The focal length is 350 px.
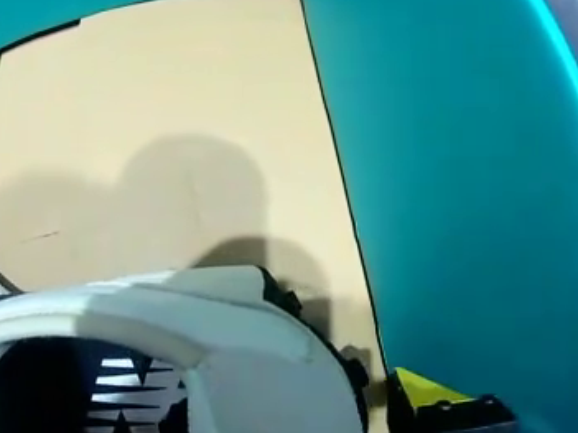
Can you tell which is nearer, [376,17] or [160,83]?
[376,17]

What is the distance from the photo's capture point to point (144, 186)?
164 mm

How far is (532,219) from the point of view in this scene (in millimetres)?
69

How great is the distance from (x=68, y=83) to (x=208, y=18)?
0.091 metres

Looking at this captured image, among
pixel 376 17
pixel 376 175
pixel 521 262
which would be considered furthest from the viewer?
pixel 376 175

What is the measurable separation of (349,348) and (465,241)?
0.094 metres

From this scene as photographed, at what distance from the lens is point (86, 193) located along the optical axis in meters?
0.158

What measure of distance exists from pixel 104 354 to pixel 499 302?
12.6 centimetres

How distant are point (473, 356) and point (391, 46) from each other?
0.114 meters

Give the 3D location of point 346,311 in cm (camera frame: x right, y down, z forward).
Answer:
(2.8, 4.8, 16.9)

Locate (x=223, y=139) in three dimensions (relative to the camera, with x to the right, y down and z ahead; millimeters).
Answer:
(-34, -40, 175)

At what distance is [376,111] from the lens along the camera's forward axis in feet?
0.451

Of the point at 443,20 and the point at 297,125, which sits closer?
the point at 443,20

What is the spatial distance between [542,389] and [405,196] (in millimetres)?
83

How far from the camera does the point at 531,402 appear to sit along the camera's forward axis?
70 mm

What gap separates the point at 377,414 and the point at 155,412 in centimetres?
11.7

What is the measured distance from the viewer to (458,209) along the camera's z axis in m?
0.097

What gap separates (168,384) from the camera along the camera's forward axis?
0.102 metres

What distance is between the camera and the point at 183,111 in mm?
174

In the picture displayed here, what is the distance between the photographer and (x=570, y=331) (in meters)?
0.058

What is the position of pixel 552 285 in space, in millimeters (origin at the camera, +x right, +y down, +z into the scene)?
(62, 15, 64)

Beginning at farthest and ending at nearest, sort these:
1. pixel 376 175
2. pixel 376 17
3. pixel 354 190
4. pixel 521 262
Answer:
pixel 354 190
pixel 376 175
pixel 376 17
pixel 521 262
